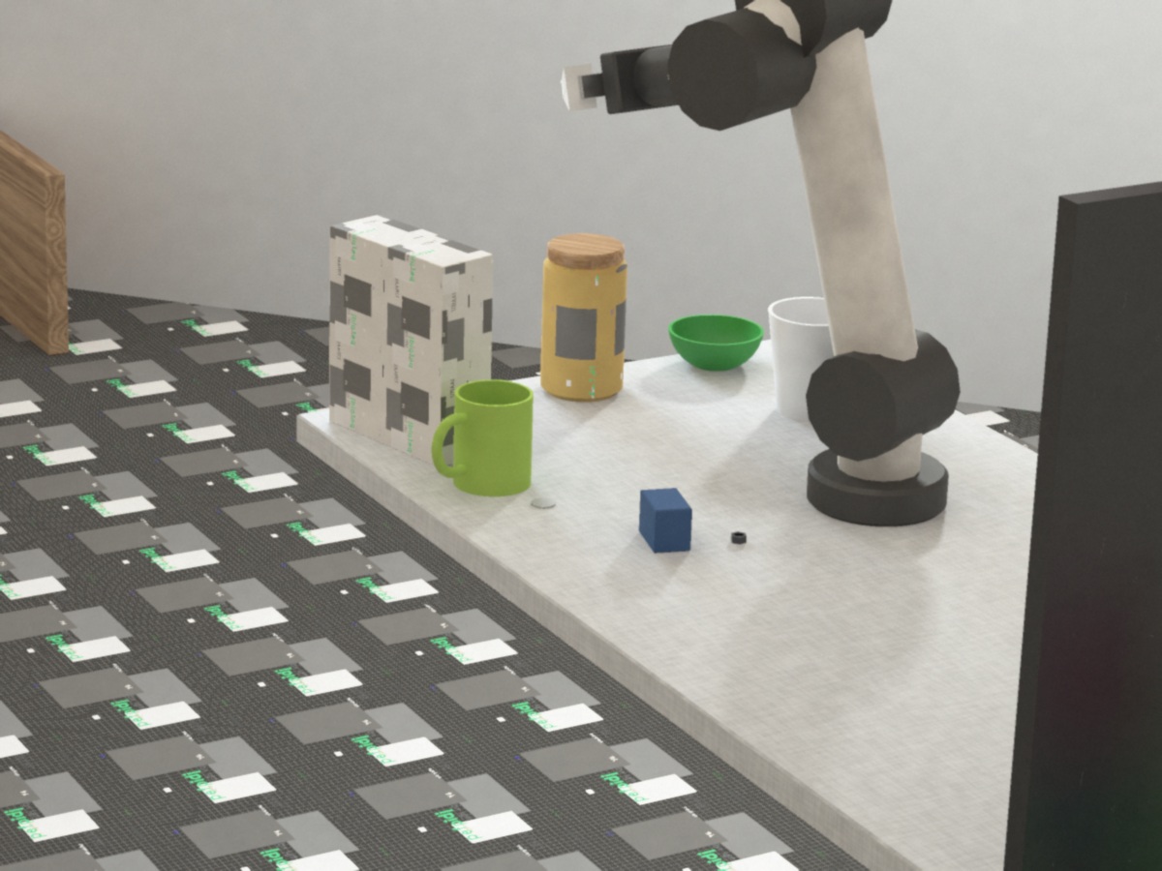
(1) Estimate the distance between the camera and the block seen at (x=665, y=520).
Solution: approximately 2.9 m
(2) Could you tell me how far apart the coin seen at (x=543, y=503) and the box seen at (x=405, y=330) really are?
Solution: approximately 0.2 m
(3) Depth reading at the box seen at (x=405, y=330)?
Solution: approximately 3.1 m
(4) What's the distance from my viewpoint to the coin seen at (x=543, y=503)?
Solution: approximately 3.0 m
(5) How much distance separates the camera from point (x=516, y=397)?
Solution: approximately 3.1 m
